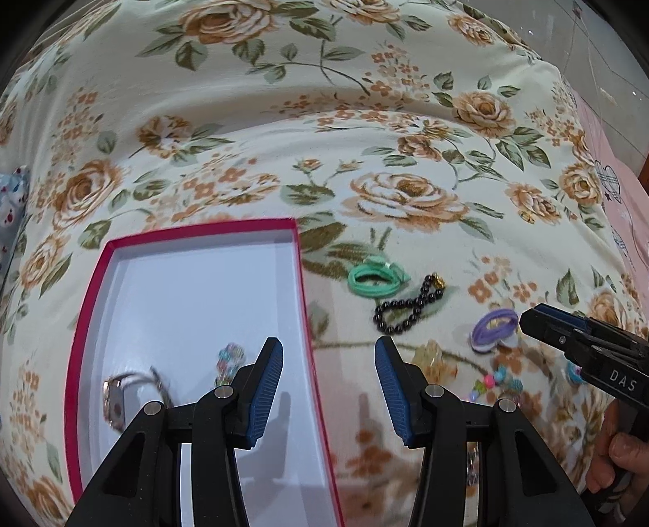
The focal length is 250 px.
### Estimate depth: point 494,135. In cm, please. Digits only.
45

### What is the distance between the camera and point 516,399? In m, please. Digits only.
0.14

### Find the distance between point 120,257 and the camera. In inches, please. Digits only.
8

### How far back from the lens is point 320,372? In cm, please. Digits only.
17

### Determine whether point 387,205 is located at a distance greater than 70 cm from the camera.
Nope

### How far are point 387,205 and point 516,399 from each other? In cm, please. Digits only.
25

